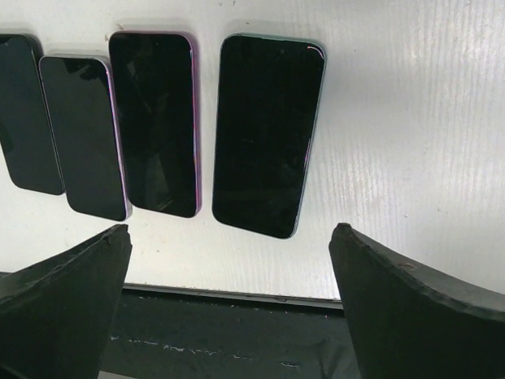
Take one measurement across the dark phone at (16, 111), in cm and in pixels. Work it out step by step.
Real size ≈ 14.9 cm
Edge pixels: (3, 34), (30, 188)
Size in the image = √((30 − 3)² + (188 − 34)²) = 156 px
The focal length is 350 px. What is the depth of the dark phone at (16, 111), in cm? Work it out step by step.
Distance from the camera = focal length × real size ÷ size in the image = 350 × 14.9 ÷ 156 = 33.4 cm
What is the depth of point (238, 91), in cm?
24.9
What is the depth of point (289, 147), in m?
0.252
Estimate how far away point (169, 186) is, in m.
0.301
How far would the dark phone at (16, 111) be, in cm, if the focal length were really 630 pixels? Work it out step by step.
Distance from the camera = focal length × real size ÷ size in the image = 630 × 14.9 ÷ 156 = 60.2 cm
